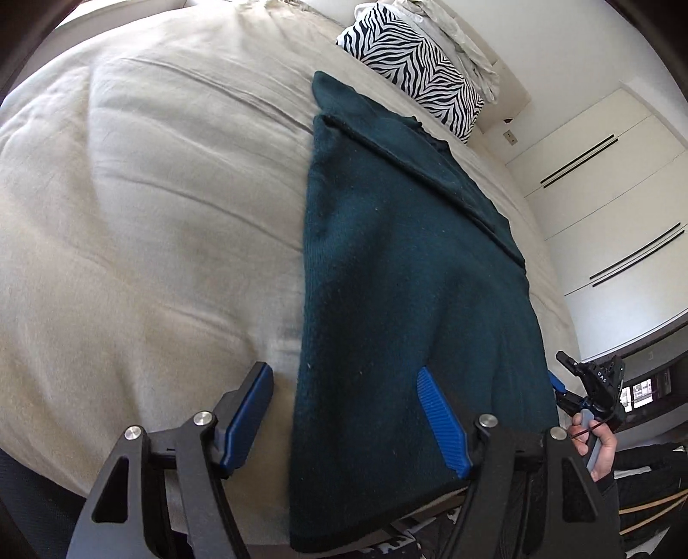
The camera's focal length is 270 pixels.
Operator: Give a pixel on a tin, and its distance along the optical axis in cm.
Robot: Tin not visible.
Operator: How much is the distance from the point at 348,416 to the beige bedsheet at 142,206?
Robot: 16.3 cm.
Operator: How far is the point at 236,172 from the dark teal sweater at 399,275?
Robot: 14.3 cm.
